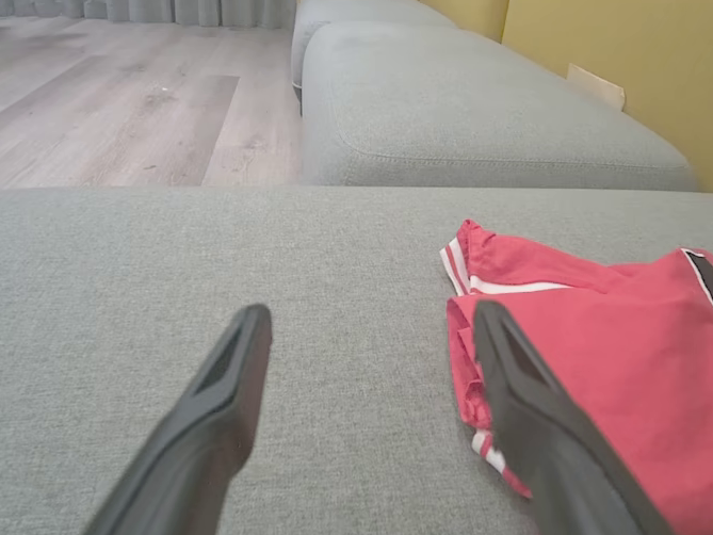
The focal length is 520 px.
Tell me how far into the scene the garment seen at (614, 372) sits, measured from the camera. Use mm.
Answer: About 230 millimetres.
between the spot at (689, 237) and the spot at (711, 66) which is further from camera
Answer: The spot at (711, 66) sits farther back.
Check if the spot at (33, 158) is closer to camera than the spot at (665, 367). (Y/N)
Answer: N
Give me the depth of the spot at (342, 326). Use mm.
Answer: It's about 296 millimetres away.
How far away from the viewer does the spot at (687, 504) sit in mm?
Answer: About 186 millimetres from the camera.
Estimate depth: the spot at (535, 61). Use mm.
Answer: Roughly 1378 millimetres.
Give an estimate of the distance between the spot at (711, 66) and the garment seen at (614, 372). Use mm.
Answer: The distance is about 786 millimetres.
